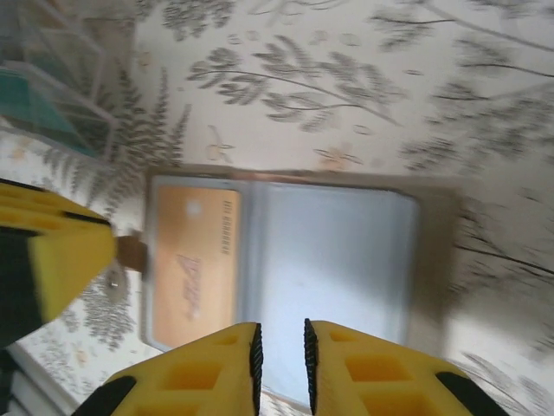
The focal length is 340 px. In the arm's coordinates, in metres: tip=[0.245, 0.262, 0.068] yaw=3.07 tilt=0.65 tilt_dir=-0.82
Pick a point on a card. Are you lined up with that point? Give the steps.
Card: at (190, 260)
Going straight down, the gripper lands at: (343, 292)
Offset right in the picture ≈ -0.080 m
Offset up in the picture ≈ 0.007 m
Picture right, in the arm's axes = (cos(yaw), sin(yaw)) = (cos(3.07), sin(3.07)) = (-0.997, 0.072)
Picture up, in the arm's axes = (-sin(yaw), cos(yaw)) = (-0.072, -0.997)
Move = offset right × picture right + offset up × picture up = -0.080 × (-0.997, 0.072) + 0.007 × (-0.072, -0.997) = (0.079, -0.013) m
Target = tip + move = (0.245, 0.262) + (0.079, -0.013) = (0.324, 0.249) m
Distance to move = √(0.079² + (-0.013)²) = 0.080 m
Lined up (within 0.02 m)? 0.080 ≥ 0.02, so no
